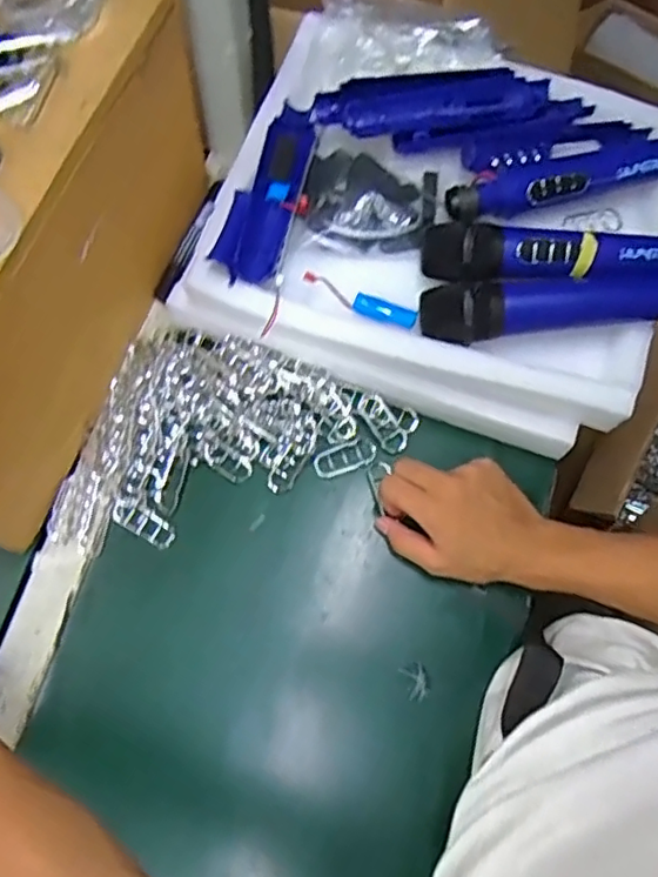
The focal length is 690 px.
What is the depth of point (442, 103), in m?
0.558
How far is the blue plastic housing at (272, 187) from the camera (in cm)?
55.3
